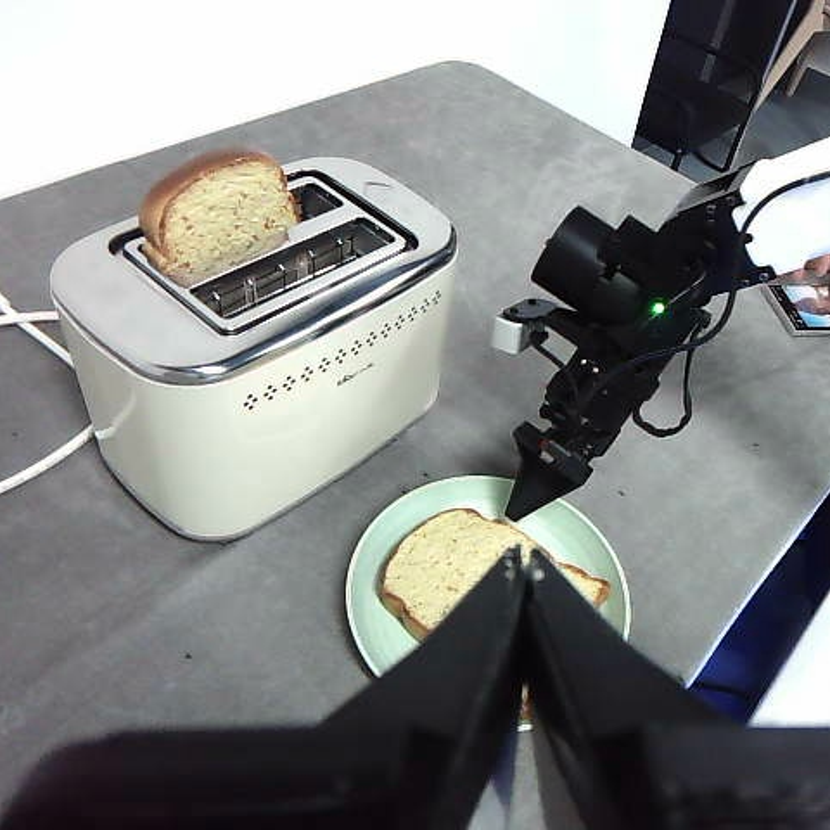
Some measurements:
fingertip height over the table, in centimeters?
38.8cm
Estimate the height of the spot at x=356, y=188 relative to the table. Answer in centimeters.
18.1cm
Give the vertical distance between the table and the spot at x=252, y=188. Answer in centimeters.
20.5cm
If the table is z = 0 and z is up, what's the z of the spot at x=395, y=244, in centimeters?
18.2cm
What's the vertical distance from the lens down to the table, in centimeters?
50.1cm
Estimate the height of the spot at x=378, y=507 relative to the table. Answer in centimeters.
0.0cm
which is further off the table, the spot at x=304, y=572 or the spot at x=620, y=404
the spot at x=620, y=404
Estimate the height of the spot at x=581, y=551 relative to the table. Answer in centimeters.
1.5cm
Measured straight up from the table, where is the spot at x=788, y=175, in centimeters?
29.5cm
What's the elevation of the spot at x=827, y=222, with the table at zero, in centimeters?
28.2cm
